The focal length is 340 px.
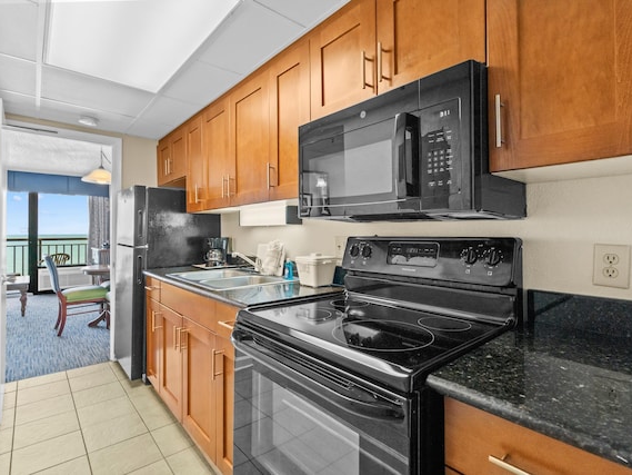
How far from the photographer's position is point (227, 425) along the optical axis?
1577mm

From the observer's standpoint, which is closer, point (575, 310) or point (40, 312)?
point (575, 310)

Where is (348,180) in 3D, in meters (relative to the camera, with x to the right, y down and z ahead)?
(0.12, -0.22, 1.28)

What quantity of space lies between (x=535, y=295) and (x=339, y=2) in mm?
1385

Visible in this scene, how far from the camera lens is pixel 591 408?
58 cm

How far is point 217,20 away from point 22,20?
0.90 metres

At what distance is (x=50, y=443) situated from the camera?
2.01 metres

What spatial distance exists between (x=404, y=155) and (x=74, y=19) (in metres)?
1.66

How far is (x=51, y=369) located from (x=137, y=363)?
3.44ft

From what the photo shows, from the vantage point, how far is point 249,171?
2026mm

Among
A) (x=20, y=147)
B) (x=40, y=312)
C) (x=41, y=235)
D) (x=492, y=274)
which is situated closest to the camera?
(x=492, y=274)

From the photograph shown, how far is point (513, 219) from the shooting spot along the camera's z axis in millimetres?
1185

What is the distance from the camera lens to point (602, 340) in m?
0.92

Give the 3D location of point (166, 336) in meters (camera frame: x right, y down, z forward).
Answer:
(-1.02, 0.67, 2.33)

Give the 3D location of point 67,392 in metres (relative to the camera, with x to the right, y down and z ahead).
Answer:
(-1.92, 1.19, 2.66)

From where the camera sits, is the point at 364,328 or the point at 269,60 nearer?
the point at 364,328

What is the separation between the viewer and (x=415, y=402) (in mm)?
716

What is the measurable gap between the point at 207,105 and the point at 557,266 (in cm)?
239

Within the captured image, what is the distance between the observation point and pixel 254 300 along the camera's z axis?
1.48m

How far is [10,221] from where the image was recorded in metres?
6.56

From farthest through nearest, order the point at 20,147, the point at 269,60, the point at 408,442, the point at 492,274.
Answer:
the point at 20,147 > the point at 269,60 > the point at 492,274 > the point at 408,442

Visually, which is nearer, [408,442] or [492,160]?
[408,442]

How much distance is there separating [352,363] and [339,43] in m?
1.30
